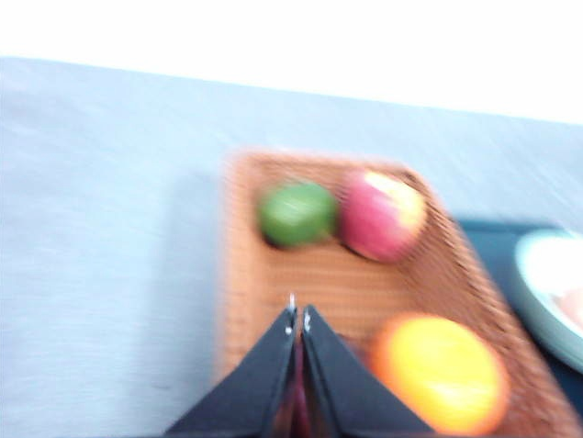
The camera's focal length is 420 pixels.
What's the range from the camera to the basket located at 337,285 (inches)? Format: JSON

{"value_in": 14.1}

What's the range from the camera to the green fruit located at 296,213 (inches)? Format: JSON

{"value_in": 13.9}

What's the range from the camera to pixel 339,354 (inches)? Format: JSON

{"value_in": 3.7}

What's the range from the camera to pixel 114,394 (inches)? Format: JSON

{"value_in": 10.8}

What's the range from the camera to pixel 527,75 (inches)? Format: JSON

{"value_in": 28.5}

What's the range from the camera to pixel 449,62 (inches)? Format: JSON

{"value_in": 27.6}

